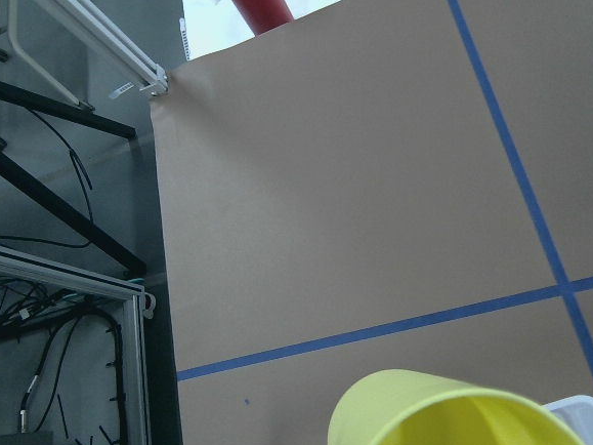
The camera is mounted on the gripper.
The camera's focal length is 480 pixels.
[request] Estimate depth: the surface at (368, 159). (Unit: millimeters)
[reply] Around 514 millimeters
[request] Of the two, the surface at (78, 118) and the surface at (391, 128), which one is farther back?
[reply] The surface at (78, 118)
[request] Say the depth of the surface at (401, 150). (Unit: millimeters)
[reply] Around 503 millimeters
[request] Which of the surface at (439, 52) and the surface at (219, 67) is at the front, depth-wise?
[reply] The surface at (439, 52)
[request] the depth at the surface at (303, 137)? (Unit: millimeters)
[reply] Around 550 millimeters
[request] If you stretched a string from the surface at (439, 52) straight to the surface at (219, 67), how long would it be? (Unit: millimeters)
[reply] Around 278 millimeters
